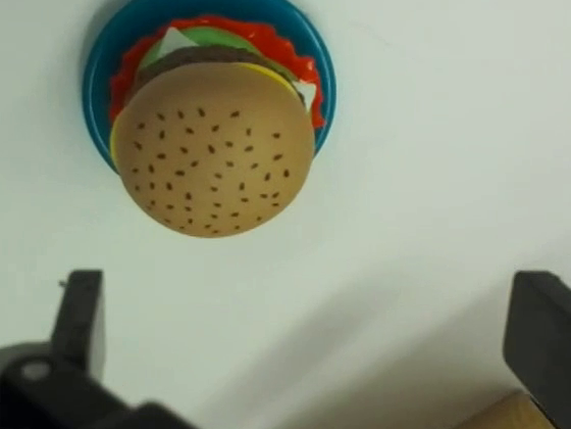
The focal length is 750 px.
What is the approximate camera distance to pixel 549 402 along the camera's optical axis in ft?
0.501

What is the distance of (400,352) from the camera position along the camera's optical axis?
0.385 meters

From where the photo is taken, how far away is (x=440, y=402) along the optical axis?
0.406m

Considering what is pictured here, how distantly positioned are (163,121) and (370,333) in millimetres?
182

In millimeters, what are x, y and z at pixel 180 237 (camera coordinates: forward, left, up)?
(337, 48, -10)

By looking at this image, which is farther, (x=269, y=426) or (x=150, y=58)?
(x=269, y=426)

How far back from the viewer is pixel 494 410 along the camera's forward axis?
15.93 inches

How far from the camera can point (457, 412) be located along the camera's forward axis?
40.9cm

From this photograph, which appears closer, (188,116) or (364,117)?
(188,116)

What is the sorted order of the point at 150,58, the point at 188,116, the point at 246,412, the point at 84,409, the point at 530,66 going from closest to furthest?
1. the point at 84,409
2. the point at 188,116
3. the point at 150,58
4. the point at 530,66
5. the point at 246,412

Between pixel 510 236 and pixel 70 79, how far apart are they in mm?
204

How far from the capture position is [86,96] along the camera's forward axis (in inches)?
11.30

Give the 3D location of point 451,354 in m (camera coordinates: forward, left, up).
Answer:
(0.388, -0.079, -0.069)

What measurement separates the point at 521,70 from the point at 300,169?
0.365 feet

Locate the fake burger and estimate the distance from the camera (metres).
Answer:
(211, 152), 0.240 metres

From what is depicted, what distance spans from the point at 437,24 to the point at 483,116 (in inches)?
1.80

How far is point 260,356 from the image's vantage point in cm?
37.9

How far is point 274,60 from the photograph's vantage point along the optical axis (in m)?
0.274
